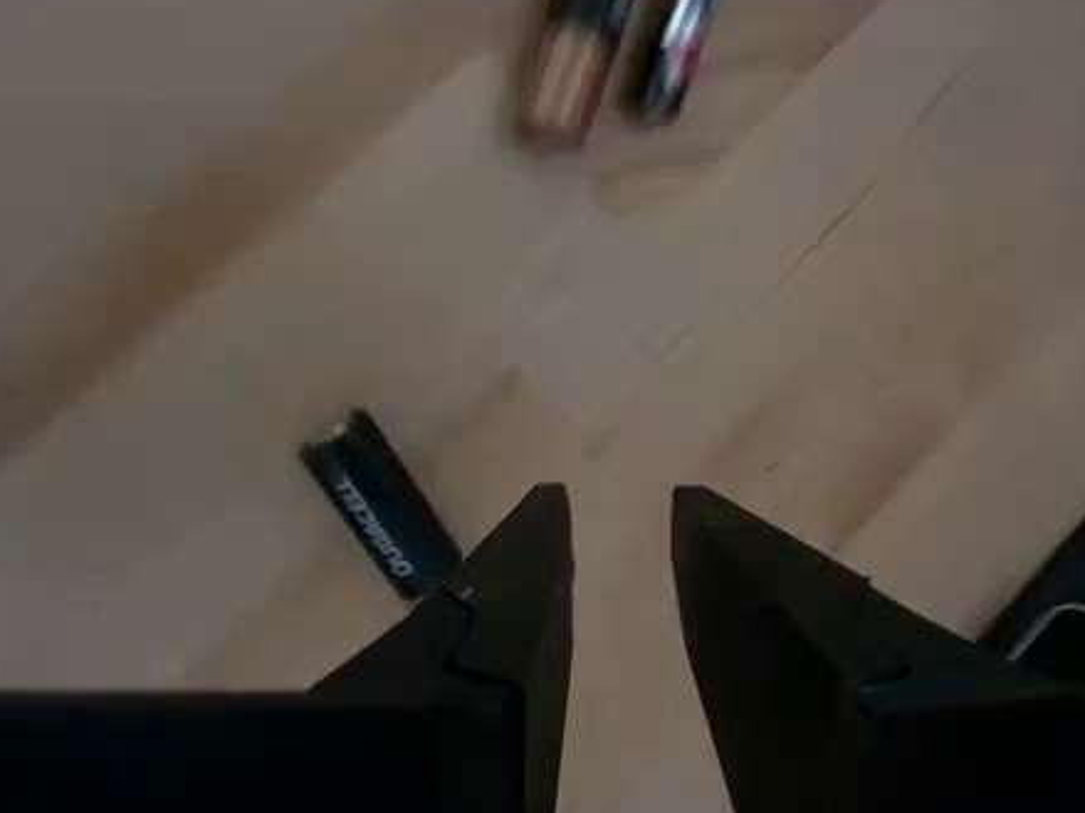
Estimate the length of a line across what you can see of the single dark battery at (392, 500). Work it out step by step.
Real size ≈ 1.3 cm
Edges: (351, 530), (416, 484)
Apparent size = sqrt((416 - 351)^2 + (530 - 484)^2) = 80 px
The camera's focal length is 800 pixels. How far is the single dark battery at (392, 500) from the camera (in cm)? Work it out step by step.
Distance = focal length * real size / apparent size = 800 * 1.3 / 80 = 13.0 cm
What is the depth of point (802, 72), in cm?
16.7
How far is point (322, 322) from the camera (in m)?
0.140
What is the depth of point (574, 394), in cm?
15.9
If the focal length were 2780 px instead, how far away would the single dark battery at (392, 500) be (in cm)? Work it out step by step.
Distance = focal length * real size / apparent size = 2780 * 1.3 / 80 = 45.2 cm
